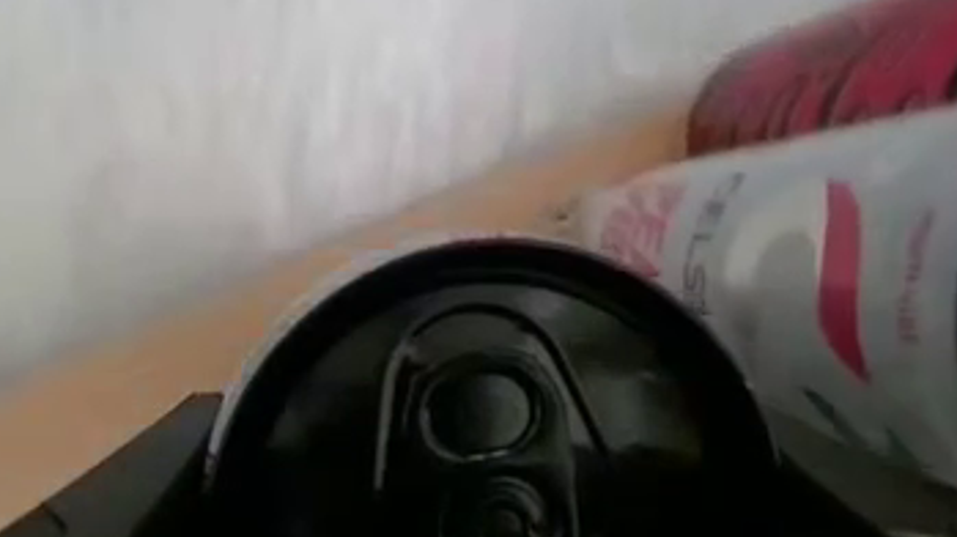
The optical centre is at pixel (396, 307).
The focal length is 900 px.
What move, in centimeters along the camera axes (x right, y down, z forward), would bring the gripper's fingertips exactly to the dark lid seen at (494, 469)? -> (0.0, -0.2, -2.0)
